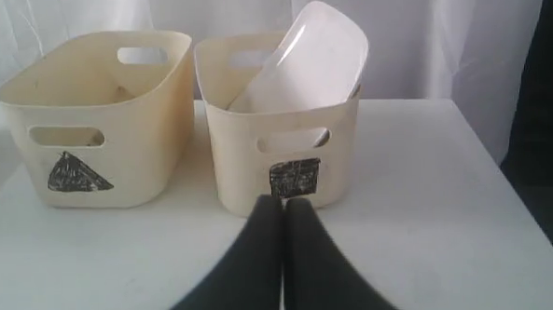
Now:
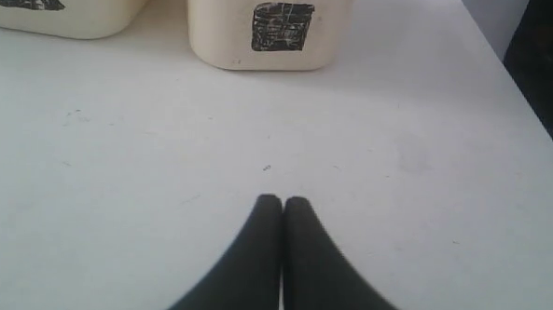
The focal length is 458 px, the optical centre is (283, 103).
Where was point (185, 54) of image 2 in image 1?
[216, 207]
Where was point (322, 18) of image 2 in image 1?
[328, 165]
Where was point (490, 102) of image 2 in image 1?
[495, 213]
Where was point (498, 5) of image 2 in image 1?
[493, 99]
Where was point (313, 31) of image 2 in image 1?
[322, 176]
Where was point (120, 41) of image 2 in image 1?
[160, 202]
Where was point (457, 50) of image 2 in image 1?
[458, 161]
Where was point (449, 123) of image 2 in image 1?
[458, 241]
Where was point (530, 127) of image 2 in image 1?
[534, 233]
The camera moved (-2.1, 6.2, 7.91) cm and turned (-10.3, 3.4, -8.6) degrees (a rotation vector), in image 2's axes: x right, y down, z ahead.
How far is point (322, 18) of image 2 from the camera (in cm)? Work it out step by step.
Same point in image 1: (328, 165)
Lens distortion: small
Corrected for the turn = (328, 165) rotated by (10.3, -3.4, 8.6) degrees = (297, 86)
Disparity in y = 86 - 18 = 68 px
Pixels from centre = 86 - 103 = -17 px
Depth = (focal length · move down - pixels from centre · move ahead) / disparity = (458 · 6.2 - (-17) · 7.91) / 68 = (2839.6 - (-134.47)) / 68 = 2974.07 / 68 = 43.7 cm
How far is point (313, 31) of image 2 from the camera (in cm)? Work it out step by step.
Same point in image 1: (322, 176)
Lens distortion: small
Corrected for the turn = (322, 176) rotated by (10.3, -3.4, 8.6) degrees = (289, 96)
Disparity in y = 96 - 31 = 65 px
Pixels from centre = 96 - 103 = -7 px
Depth = (focal length · move down - pixels from centre · move ahead) / disparity = (458 · 6.2 - (-7) · 7.91) / 65 = (2839.6 - (-55.37)) / 65 = 2894.97 / 65 = 44.5 cm
